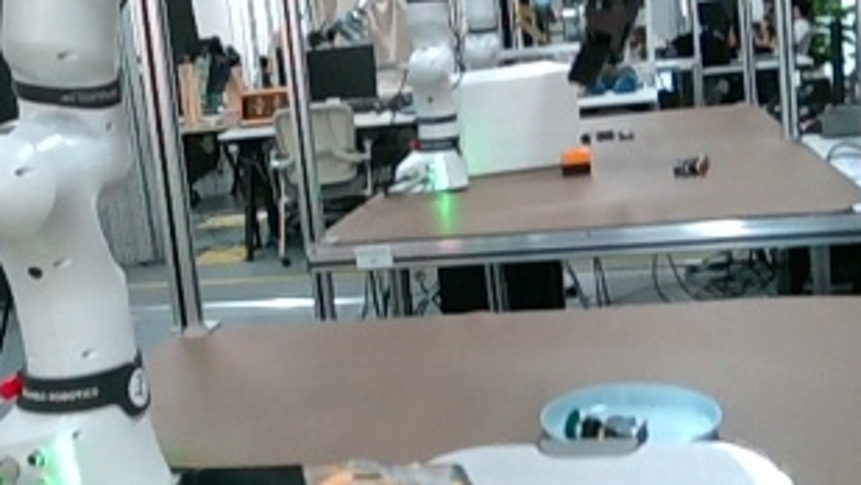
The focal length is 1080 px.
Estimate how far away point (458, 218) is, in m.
2.502
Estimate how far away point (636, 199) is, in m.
2.489
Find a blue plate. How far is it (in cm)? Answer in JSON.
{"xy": [672, 411], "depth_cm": 113.4}
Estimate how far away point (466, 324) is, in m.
1.615
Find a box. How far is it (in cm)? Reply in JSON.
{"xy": [516, 110], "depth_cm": 305.2}
